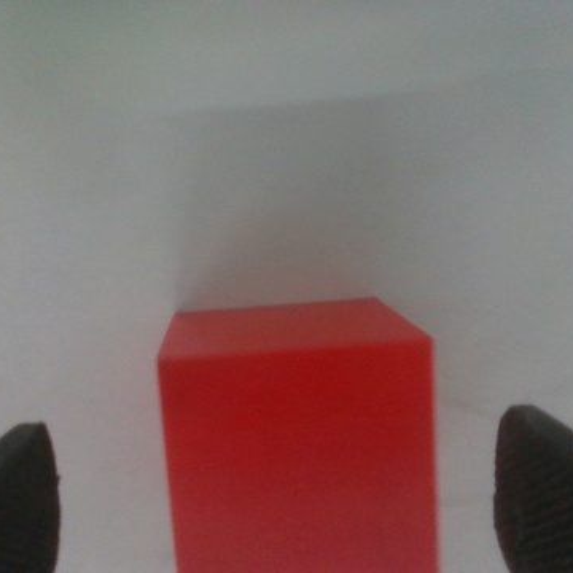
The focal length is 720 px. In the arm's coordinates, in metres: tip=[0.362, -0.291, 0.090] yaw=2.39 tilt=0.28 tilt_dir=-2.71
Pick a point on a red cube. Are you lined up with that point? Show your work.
Red cube: pixel (295, 381)
Where the gripper would land: (275, 450)
Gap right in the image ≈ 0.004 m
Gap up in the image ≈ 0.013 m
Image right, in the arm's axes = (cos(yaw), sin(yaw)) = (cos(2.39), sin(2.39)) = (-0.731, 0.683)
Image up, in the arm's axes = (-sin(yaw), cos(yaw)) = (-0.683, -0.731)
Move = gap right × image right + gap up × image up = 0.004 × (-0.731, 0.683) + 0.013 × (-0.683, -0.731) = (-0.012, -0.007) m
New position = tip + move = (0.362, -0.291) + (-0.012, -0.007) = (0.350, -0.298) m
Length of the move = √((-0.012)² + (-0.007)²) = 0.014 m
Lined up (within 0.02 m)? 0.014 < 0.02, so yes
